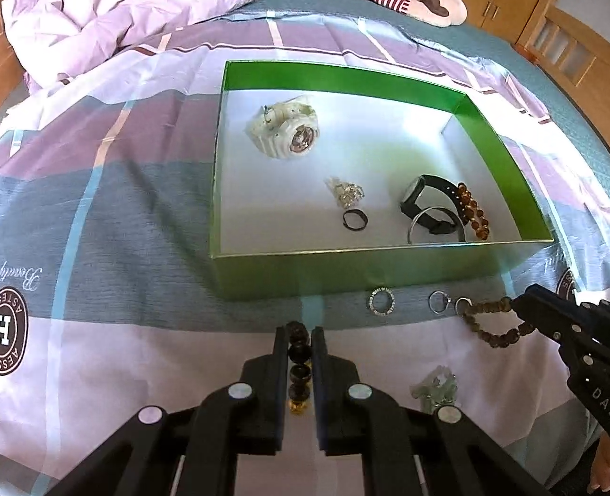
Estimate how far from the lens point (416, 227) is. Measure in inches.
10.0 in
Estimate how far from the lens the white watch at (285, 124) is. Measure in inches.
9.4 in
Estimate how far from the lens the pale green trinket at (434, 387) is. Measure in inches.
7.5 in
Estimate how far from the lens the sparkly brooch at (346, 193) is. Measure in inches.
9.7 in
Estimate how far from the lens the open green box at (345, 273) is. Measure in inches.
7.0 in
